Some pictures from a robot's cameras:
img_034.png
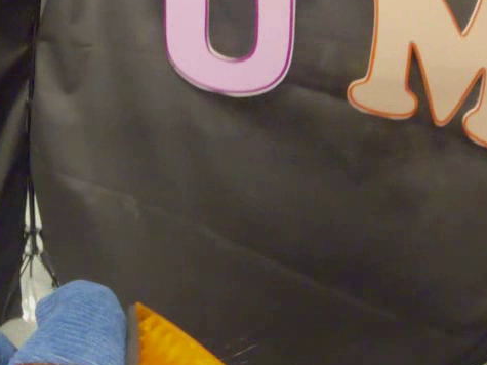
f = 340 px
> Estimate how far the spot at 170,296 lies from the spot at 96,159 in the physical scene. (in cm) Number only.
39.5
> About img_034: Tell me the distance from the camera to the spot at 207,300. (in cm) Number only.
66.2
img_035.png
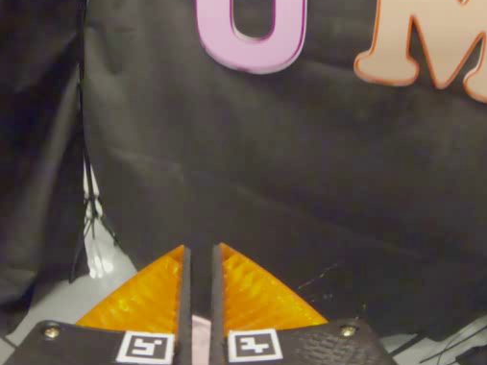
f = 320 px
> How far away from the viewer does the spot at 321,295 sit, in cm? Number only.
70.7
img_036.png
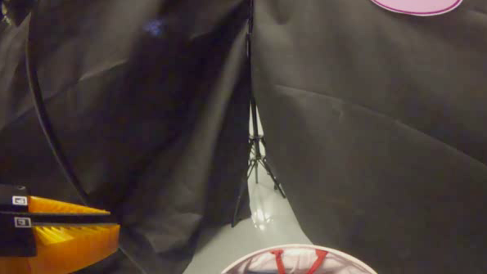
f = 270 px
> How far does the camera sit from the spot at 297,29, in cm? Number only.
66.1
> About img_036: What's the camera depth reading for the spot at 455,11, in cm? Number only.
31.4
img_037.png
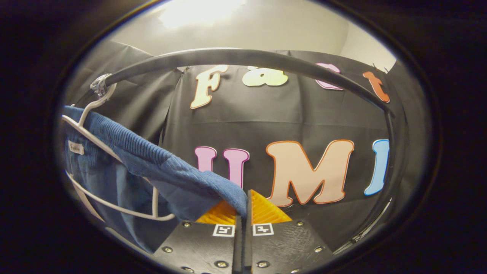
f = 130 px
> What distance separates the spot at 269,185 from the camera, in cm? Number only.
40.7
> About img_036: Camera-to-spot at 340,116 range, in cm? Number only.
63.6
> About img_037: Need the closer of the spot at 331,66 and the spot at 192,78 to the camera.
spot at 331,66
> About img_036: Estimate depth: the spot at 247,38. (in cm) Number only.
79.4
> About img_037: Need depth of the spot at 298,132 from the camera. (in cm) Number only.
41.1
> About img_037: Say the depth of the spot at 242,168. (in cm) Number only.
45.9
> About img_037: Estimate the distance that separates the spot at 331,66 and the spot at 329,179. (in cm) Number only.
72.8
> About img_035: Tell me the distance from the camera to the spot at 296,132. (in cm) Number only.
56.2
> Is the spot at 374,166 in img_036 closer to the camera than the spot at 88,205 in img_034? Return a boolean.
true
